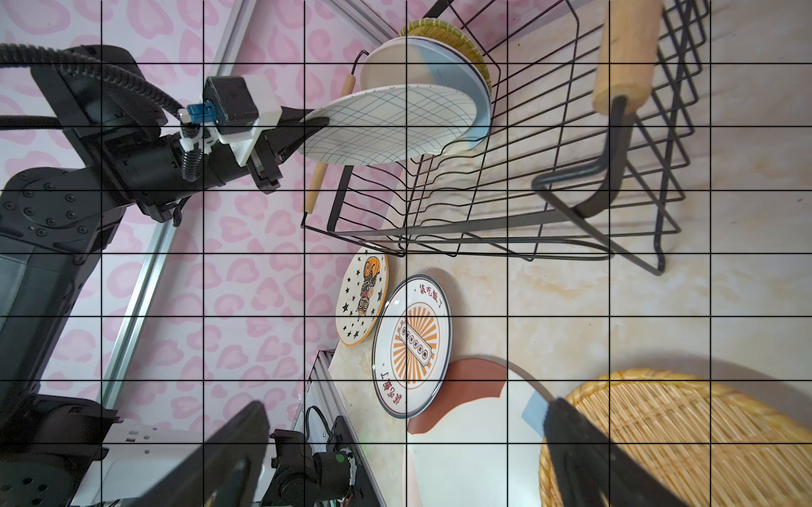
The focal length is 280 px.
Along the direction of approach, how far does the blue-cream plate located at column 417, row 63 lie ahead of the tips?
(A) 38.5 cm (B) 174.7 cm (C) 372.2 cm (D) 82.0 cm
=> (A) 38.5 cm
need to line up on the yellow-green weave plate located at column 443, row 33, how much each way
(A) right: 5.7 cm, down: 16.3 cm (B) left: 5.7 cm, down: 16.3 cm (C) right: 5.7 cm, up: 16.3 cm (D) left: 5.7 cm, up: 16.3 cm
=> (C) right: 5.7 cm, up: 16.3 cm
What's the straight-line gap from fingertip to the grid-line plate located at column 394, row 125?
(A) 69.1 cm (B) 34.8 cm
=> (B) 34.8 cm
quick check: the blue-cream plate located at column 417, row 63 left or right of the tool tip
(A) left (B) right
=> (B) right
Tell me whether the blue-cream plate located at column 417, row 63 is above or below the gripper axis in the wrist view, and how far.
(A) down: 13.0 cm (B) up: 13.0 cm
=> (B) up: 13.0 cm
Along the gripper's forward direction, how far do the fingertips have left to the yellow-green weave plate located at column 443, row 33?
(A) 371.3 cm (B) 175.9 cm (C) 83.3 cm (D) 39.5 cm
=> (D) 39.5 cm
